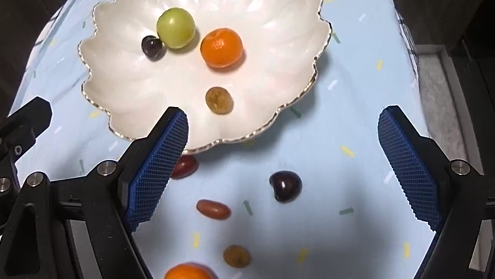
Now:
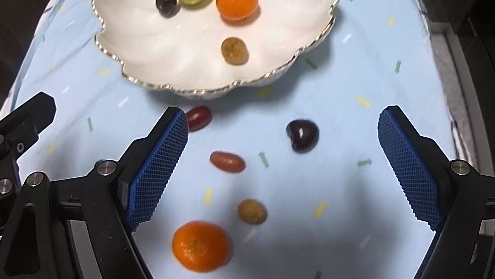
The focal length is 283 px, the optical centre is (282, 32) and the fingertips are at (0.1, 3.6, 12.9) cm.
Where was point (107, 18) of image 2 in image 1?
[93, 65]
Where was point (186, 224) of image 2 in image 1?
[175, 267]
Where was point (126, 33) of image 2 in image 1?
[113, 78]
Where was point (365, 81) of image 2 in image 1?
[350, 129]
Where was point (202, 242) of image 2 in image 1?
out of view
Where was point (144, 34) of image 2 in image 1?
[130, 78]
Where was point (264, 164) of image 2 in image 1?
[248, 212]
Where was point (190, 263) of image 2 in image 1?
out of view
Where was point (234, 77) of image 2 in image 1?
[219, 131]
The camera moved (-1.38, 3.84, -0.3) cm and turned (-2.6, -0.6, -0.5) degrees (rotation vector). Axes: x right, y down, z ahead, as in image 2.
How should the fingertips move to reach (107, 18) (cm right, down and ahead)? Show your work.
Same point in image 1: (93, 65)
Lens distortion: too large to triangulate
Estimated depth ≈ 27.3 cm
Right of the camera ≈ -19.7 cm
Down from the camera ≈ -1.5 cm
Offset = (right, down, depth) - fingertips = (-19.7, -1.5, 27.3) - (0.1, 3.6, 12.9) = (-19.8, -5.1, 14.4) cm
Between the fingers? no
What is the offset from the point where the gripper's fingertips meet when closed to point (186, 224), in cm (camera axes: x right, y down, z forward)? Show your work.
Same point in image 1: (175, 267)
Lens distortion: too large to triangulate
Estimated depth ≈ 17.5 cm
Right of the camera ≈ -7.6 cm
Down from the camera ≈ 15.1 cm
Offset = (right, down, depth) - fingertips = (-7.6, 15.1, 17.5) - (0.1, 3.6, 12.9) = (-7.7, 11.5, 4.6) cm
Between the fingers? no
